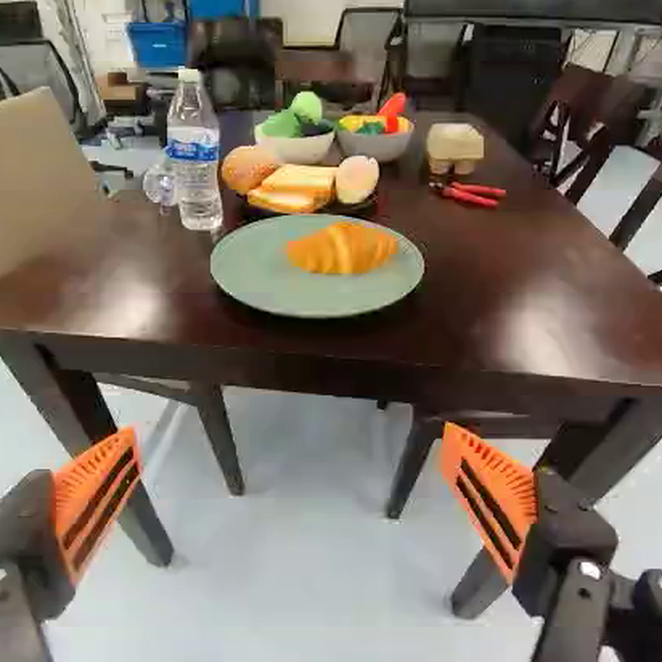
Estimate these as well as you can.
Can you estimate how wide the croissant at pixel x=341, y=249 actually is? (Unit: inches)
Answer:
About 2.3 inches across.
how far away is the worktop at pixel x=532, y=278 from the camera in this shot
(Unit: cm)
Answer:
Depth: 45.2 centimetres.
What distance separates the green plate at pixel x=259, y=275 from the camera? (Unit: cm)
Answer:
Looks like 44.9 centimetres.
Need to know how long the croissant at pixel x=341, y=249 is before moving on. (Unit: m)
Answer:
0.135 metres.
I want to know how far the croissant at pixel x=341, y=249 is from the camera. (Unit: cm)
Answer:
Approximately 44.2 centimetres.
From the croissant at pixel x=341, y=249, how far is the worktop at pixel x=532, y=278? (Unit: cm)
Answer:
roughly 23.0 centimetres
